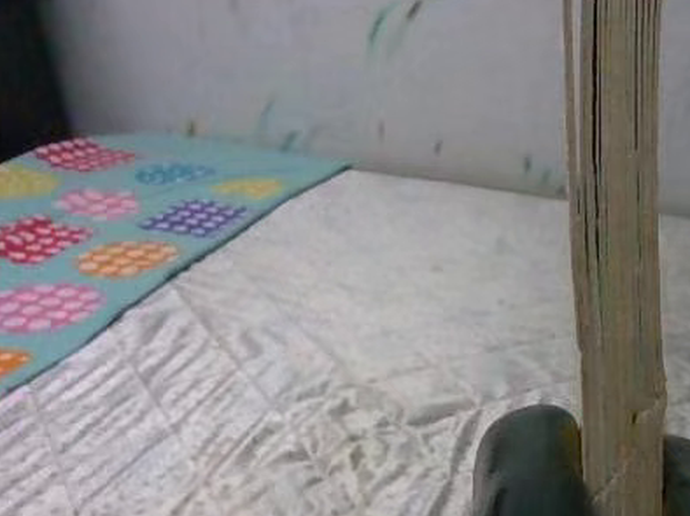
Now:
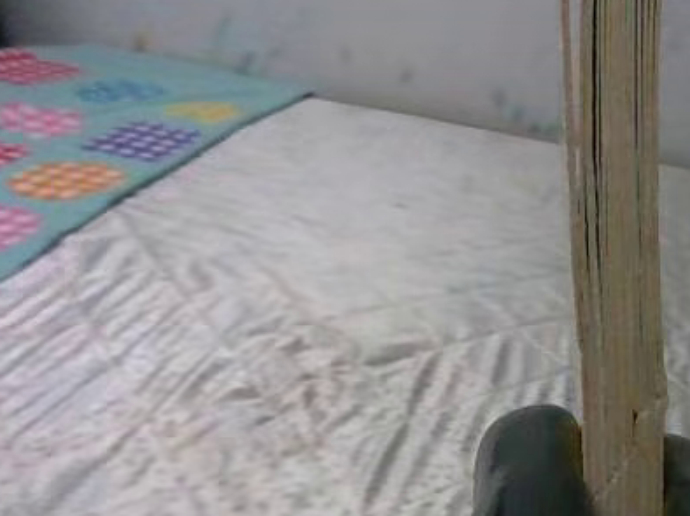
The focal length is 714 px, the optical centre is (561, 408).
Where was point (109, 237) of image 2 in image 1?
[166, 309]
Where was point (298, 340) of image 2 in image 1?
[344, 402]
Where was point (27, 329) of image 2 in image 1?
[92, 400]
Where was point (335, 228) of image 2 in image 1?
[376, 293]
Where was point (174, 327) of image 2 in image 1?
[227, 394]
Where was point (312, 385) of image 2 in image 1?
[359, 446]
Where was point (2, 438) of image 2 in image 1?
[71, 505]
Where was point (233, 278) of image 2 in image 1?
[282, 345]
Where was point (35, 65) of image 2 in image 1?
[98, 153]
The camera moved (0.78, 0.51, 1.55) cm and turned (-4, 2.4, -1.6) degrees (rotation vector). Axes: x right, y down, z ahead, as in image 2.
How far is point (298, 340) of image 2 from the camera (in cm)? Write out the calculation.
Match in image 1: (344, 402)
Lens distortion: small
Without the rotation = (344, 402) rotated by (4, -2.4, 1.6) degrees = (311, 345)
Disparity in x = 311 − 298 = 13 px
Pixels from centre = 311 − 561 = -250 px
Depth = (focal length × move right − pixels from centre × move ahead) ÷ disparity = (714 × 0.78 − (-250) × 1.55) ÷ 13 = (556.92 − (-387.5)) ÷ 13 = 944.42 ÷ 13 = 72.6 cm
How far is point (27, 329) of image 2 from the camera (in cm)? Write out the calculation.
Match in image 1: (92, 400)
Lens distortion: small
Without the rotation = (92, 400) rotated by (4, -2.4, 1.6) degrees = (47, 335)
Disparity in x = 47 − 27 = 20 px
Pixels from centre = 47 − 561 = -514 px
Depth = (focal length × move right − pixels from centre × move ahead) ÷ disparity = (714 × 0.78 − (-514) × 1.55) ÷ 20 = (556.92 − (-796.7)) ÷ 20 = 1353.62 ÷ 20 = 67.7 cm
